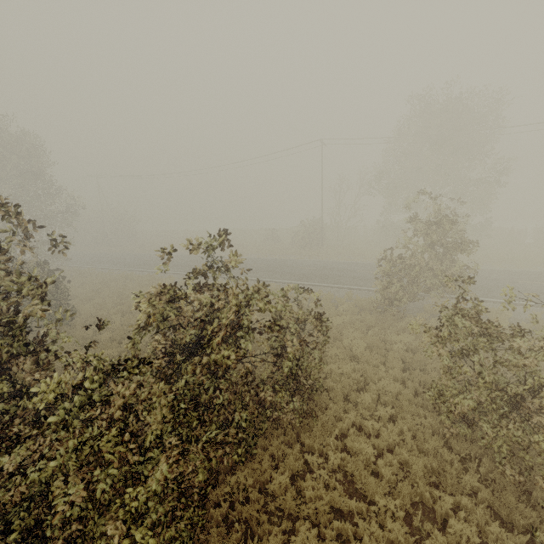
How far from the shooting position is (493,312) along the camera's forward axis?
12.9m

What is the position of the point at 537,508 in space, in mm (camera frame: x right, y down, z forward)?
(5268, 4695, 5395)

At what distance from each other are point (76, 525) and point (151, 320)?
3104mm

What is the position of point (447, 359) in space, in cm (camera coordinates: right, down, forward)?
(388, 192, 601)

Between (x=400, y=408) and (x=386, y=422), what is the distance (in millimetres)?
712

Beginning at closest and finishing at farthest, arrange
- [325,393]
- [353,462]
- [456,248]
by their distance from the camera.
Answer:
[353,462], [325,393], [456,248]

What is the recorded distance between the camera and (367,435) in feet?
25.0

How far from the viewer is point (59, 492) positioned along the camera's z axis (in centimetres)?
324

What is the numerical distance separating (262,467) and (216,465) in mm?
1858

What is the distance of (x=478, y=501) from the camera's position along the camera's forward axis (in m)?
5.85

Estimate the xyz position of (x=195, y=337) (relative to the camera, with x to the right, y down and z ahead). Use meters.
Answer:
(-1.58, 1.35, 5.58)

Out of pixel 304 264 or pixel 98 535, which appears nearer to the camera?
pixel 98 535

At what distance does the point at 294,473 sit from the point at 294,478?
0.39 ft

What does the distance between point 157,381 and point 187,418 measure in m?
2.26

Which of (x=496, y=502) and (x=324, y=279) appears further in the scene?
(x=324, y=279)

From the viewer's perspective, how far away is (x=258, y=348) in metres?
12.1

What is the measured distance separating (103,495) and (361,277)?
18.8 m

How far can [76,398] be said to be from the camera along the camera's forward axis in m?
3.14

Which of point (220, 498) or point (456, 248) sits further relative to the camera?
point (456, 248)

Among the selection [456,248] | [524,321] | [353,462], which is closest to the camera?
[353,462]

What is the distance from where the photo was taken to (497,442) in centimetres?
596

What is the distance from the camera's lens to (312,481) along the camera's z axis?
21.6 feet

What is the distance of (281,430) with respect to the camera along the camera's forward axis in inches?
307
